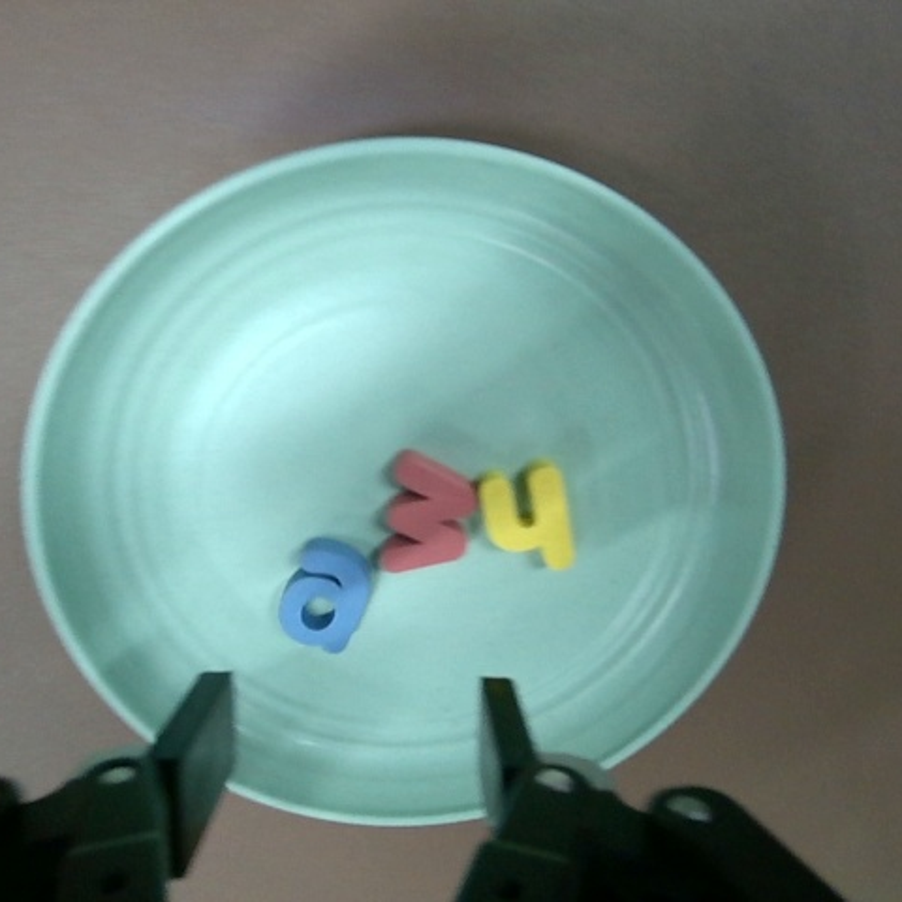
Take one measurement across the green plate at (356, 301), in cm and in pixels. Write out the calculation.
Physical size ≈ 19.5 cm
Edge pixels: (49, 608), (754, 347)
Apparent size = √((754 − 49)² + (608 − 347)²) = 752 px
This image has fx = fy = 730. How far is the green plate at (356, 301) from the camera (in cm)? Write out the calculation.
Depth = focal length × physical size ÷ apparent size = 730 × 19.5 ÷ 752 = 18.9 cm
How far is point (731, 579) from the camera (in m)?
0.20
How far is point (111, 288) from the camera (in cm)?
16.8
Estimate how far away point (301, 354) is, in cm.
19.9
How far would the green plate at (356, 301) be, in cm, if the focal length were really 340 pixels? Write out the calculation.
Depth = focal length × physical size ÷ apparent size = 340 × 19.5 ÷ 752 = 8.8 cm
